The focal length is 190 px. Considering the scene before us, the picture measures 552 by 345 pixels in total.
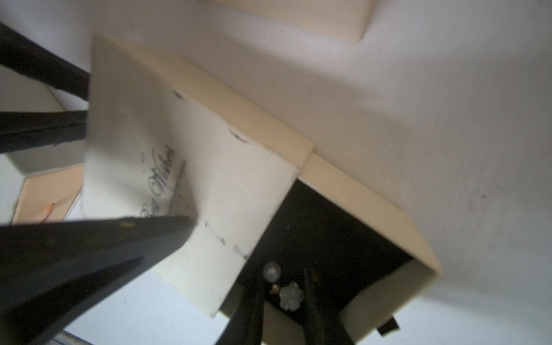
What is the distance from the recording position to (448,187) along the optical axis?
76mm

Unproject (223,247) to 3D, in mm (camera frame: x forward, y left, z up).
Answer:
(71, 19, -26)

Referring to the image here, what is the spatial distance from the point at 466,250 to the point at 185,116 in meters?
0.121

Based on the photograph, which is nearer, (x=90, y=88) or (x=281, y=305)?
(x=90, y=88)

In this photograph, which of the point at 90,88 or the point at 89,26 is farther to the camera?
the point at 89,26

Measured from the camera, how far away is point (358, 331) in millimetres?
74

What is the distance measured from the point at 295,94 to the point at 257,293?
0.252 ft

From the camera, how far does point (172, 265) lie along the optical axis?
8.3cm

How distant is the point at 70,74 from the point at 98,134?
2.9 centimetres

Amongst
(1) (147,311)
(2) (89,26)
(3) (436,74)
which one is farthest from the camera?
(1) (147,311)

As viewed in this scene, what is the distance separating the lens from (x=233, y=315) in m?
0.068

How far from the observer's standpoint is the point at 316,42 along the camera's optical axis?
0.243ft

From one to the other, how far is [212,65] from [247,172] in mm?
55

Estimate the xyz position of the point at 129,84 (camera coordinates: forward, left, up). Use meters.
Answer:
(0.066, 0.050, 0.028)

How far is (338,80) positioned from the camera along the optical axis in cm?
7.6

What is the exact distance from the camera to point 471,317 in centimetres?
8.8

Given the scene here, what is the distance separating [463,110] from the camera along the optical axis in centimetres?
6.8

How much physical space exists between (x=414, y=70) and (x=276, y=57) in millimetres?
52

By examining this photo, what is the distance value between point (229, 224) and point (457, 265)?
0.098 m

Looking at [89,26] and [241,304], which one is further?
[89,26]

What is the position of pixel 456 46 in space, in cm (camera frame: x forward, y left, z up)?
(6.4, -6.0, 3.9)

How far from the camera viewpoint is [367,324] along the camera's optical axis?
0.235 ft

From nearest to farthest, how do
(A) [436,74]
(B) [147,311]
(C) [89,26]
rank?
(A) [436,74]
(C) [89,26]
(B) [147,311]
